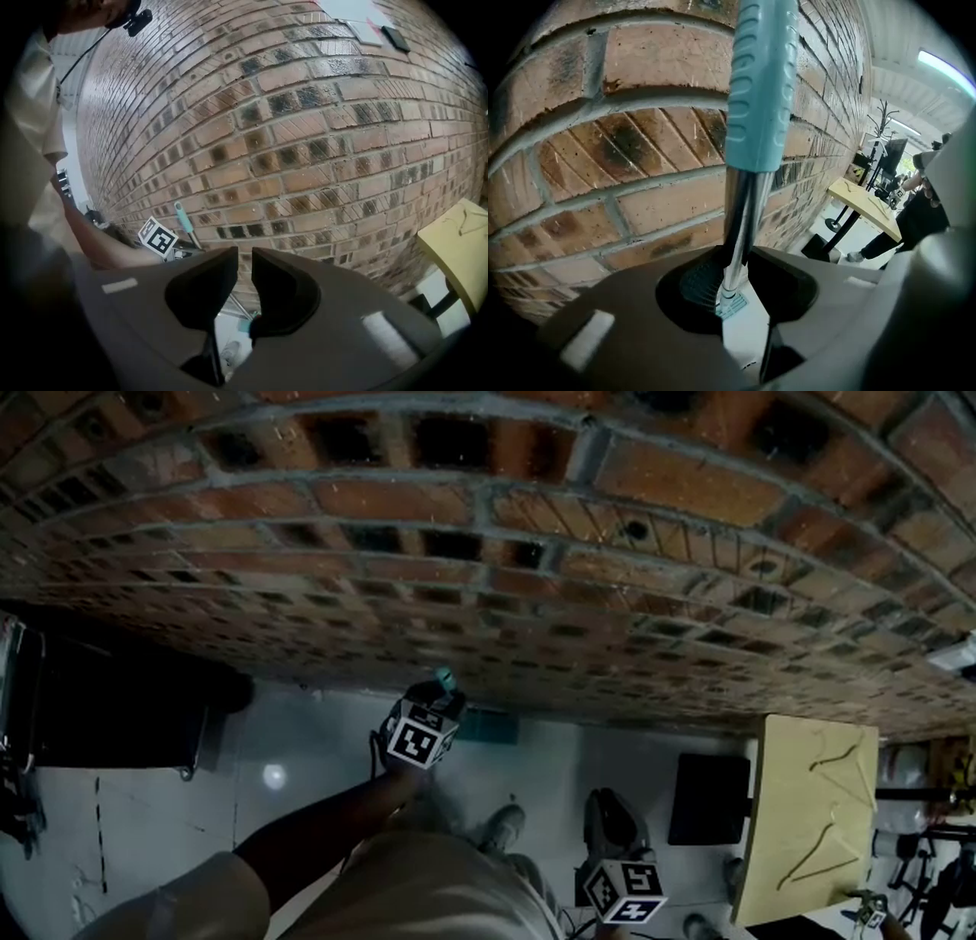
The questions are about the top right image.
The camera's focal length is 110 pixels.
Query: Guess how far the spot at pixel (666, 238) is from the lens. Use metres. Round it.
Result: 0.12 metres.
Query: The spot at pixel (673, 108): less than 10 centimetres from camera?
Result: Yes.
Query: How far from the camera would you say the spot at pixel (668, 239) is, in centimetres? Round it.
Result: 12 centimetres.
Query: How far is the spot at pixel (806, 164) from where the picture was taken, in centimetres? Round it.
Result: 24 centimetres.
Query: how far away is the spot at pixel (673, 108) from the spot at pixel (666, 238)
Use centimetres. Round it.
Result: 13 centimetres.
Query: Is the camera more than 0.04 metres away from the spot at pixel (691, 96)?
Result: Yes.
